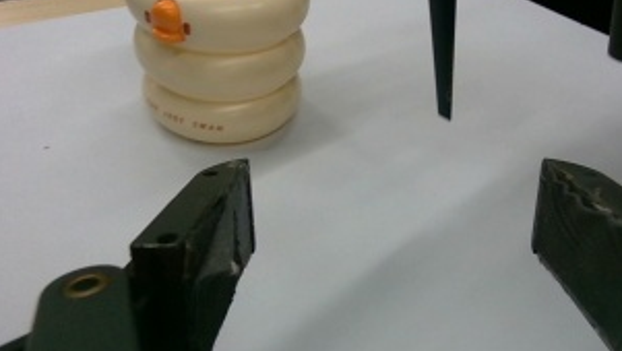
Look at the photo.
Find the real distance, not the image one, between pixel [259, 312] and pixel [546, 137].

It comes to 25.6 centimetres.

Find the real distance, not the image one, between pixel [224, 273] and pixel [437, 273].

It comes to 17.5 centimetres.

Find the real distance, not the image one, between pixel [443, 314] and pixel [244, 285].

It comes to 9.8 centimetres.

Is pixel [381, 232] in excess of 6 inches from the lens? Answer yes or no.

yes

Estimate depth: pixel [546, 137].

33.1 centimetres or so.

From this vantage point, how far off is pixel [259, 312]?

Close to 21.2 centimetres.

